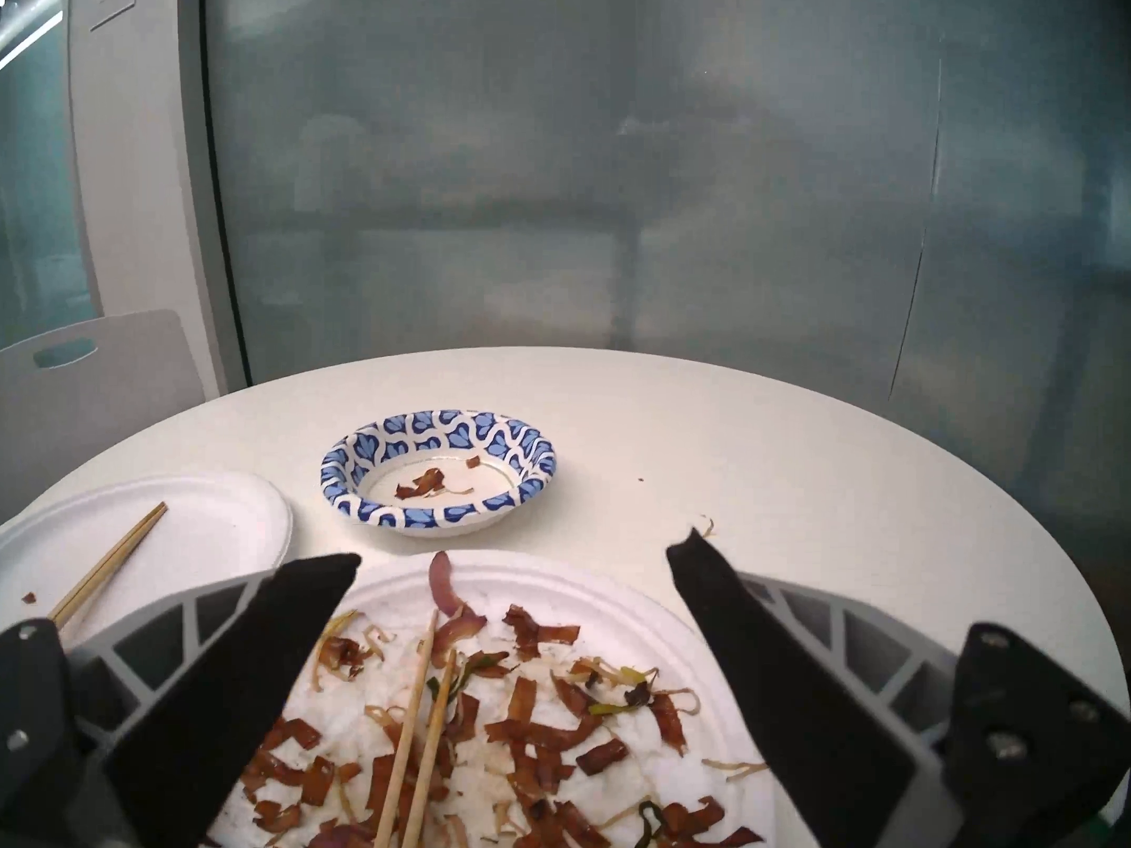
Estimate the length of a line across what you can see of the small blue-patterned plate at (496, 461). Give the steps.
Real span ≈ 17.3 cm
Edge pixels: (321, 485), (555, 460)
Span in the image = √((555 − 321)² + (485 − 460)²) = 235 px
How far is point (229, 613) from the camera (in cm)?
7.9
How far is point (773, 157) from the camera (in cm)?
69.7
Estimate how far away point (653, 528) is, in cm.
37.8
